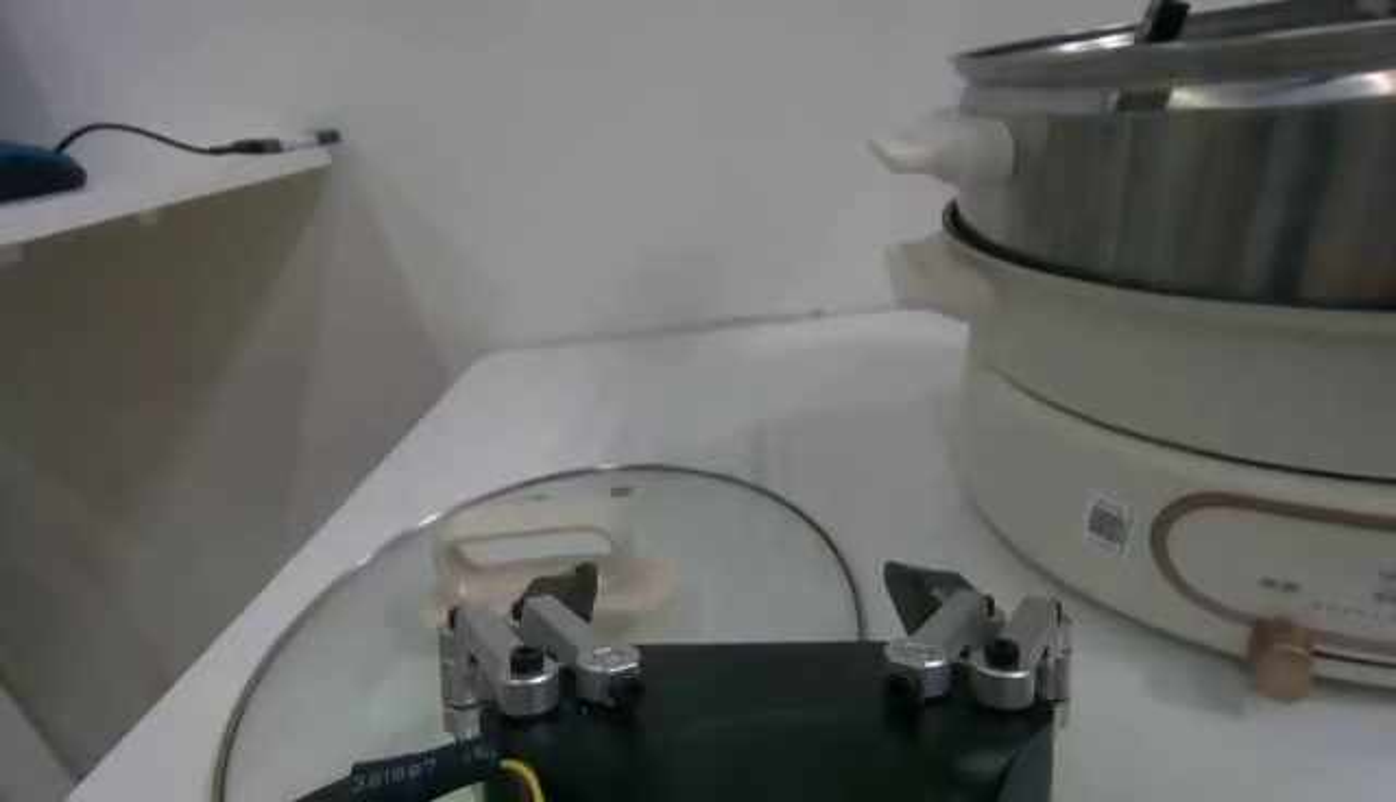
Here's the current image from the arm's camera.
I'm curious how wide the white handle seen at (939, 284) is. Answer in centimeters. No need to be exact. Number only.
4
